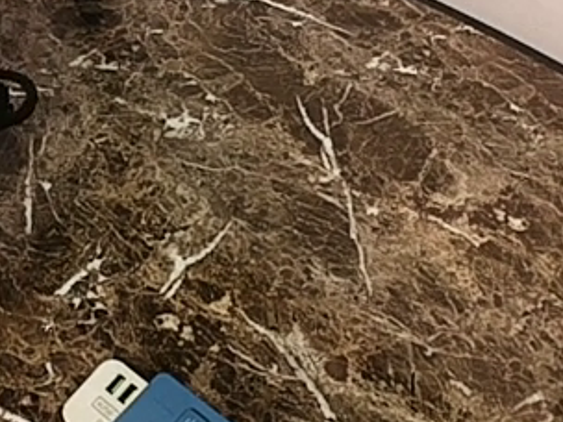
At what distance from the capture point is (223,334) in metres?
0.40

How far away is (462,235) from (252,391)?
0.597ft

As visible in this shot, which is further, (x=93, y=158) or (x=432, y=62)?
(x=432, y=62)

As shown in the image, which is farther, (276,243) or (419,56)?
(419,56)

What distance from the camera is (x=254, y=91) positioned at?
19.66 inches

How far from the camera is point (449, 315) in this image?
0.41 m

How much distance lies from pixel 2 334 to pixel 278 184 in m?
0.22

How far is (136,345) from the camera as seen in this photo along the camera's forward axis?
15.33 inches

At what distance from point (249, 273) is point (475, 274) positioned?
0.510ft

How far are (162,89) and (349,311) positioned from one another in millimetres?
232

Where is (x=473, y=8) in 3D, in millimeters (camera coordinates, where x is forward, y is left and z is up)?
(566, -186, 188)

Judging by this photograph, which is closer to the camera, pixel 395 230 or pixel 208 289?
pixel 208 289

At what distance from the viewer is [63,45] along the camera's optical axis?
52.2cm

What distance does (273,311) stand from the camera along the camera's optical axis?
0.41 meters

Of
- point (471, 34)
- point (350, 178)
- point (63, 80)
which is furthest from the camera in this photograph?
point (471, 34)

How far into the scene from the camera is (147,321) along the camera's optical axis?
399mm

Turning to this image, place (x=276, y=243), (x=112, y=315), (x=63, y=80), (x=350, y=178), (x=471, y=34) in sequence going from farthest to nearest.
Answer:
(x=471, y=34)
(x=63, y=80)
(x=350, y=178)
(x=276, y=243)
(x=112, y=315)

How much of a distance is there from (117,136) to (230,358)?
196 millimetres

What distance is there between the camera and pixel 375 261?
42.7 centimetres

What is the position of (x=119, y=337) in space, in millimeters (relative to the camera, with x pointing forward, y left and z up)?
(391, 102, -82)

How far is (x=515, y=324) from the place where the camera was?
1.336 ft

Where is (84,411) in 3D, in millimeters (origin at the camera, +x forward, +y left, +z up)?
(336, 109, -115)

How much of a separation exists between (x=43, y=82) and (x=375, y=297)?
1.050ft
